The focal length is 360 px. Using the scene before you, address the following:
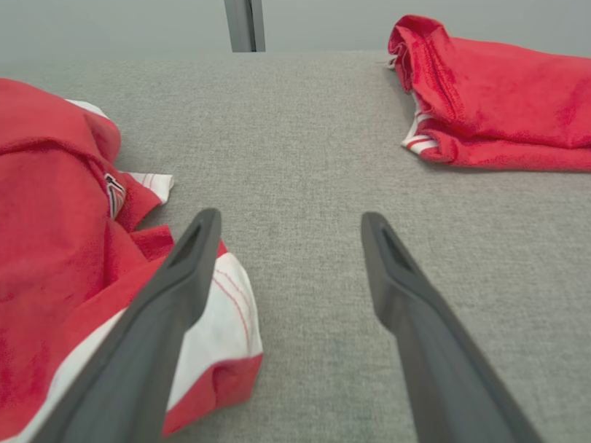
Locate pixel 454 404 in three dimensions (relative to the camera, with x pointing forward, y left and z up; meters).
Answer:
(0.062, -0.027, -0.031)

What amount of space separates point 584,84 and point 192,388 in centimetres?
30.8

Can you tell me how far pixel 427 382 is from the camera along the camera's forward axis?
69 mm

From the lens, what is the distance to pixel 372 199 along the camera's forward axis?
0.664ft

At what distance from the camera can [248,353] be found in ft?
0.403

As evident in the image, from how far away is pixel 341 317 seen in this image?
158mm

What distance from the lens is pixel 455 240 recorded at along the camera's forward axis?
0.184m

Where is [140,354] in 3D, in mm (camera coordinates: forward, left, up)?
(66, 28, -24)

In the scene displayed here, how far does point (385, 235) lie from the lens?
98 mm

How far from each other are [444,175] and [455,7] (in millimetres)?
518

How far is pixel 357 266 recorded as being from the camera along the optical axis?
0.174 metres

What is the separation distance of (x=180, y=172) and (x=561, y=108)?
0.832 feet

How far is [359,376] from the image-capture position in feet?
0.469

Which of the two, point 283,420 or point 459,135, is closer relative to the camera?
point 283,420

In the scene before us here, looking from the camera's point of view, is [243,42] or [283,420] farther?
[243,42]

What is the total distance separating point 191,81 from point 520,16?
1.901 ft

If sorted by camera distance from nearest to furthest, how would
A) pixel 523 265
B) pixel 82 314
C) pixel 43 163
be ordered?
pixel 82 314, pixel 43 163, pixel 523 265

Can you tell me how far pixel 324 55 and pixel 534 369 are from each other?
13.07 inches

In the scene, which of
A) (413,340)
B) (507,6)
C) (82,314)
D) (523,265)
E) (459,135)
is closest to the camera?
(413,340)

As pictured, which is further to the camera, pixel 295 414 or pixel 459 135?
pixel 459 135

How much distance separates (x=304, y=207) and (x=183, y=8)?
58.4 cm

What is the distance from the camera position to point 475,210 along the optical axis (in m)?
0.196

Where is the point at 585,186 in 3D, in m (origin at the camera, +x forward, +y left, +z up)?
(0.209, -0.173, 0.021)
